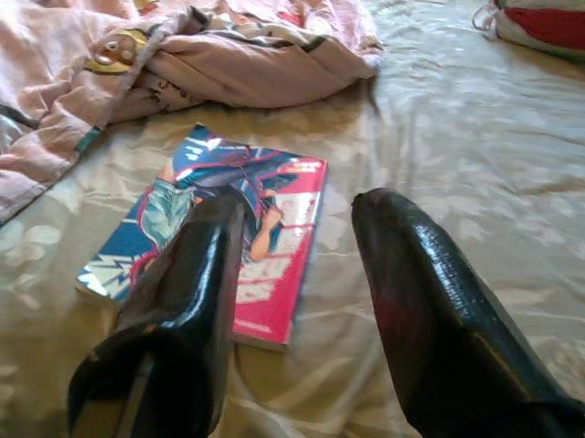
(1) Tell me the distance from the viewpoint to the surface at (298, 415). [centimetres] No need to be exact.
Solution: Estimated at 23 cm.
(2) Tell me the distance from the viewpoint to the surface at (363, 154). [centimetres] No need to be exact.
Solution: Estimated at 42 cm.
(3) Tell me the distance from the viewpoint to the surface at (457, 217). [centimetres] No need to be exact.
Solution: Estimated at 36 cm.
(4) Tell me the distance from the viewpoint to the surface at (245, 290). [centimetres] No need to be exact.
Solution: Estimated at 26 cm.
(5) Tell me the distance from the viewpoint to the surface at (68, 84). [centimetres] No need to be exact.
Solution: Estimated at 37 cm.
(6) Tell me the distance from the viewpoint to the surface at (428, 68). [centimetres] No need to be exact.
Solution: Estimated at 64 cm.
